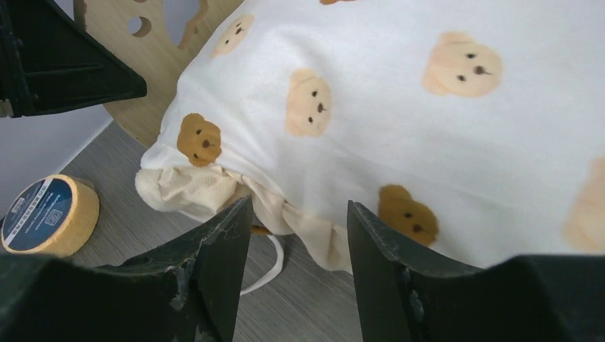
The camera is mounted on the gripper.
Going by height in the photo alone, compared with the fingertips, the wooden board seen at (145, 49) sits higher.
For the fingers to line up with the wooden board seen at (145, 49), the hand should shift 11.3 cm to the left.
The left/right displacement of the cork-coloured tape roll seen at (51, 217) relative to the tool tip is 30.5 cm to the left.
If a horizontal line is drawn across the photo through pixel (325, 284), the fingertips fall above it.
